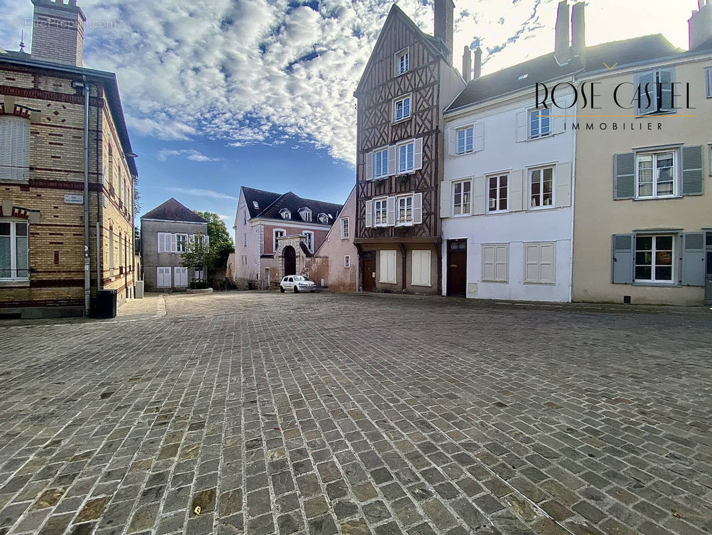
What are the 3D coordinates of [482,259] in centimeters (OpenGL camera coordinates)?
(612, 37, -1541)

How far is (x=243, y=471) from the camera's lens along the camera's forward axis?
2.41m

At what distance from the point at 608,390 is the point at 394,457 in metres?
3.09

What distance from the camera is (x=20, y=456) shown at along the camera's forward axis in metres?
2.63

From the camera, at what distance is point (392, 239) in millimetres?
18031

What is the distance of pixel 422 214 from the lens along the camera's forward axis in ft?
56.3

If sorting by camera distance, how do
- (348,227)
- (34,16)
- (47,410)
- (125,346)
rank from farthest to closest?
(348,227)
(34,16)
(125,346)
(47,410)

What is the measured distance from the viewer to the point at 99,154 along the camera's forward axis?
33.4ft

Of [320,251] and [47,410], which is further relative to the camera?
[320,251]

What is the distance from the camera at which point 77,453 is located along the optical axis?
105 inches

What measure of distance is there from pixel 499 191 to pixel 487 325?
9.04 m

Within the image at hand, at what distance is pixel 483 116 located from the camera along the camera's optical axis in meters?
15.5

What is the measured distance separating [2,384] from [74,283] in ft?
23.3

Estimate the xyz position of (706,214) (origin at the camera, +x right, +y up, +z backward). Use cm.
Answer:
(1205, 182, -1094)

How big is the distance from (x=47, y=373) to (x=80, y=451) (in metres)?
2.94

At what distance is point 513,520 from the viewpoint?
192 cm

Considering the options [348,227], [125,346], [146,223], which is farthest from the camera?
[146,223]

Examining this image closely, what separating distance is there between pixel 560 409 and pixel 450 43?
20.6m

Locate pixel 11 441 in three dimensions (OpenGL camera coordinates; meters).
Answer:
(-3.10, -1.56, -2.86)

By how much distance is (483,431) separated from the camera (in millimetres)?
2963

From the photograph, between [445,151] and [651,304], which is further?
[445,151]

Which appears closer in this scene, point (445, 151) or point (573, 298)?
point (573, 298)

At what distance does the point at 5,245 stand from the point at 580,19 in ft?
77.1
